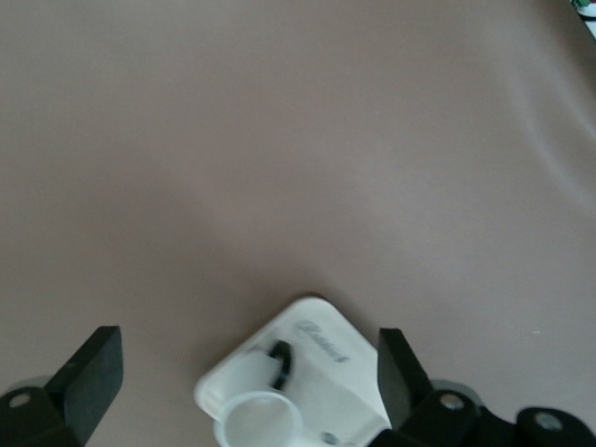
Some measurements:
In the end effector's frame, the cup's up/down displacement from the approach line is 26.0 centimeters down.
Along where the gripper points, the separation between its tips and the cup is 35.1 centimeters.
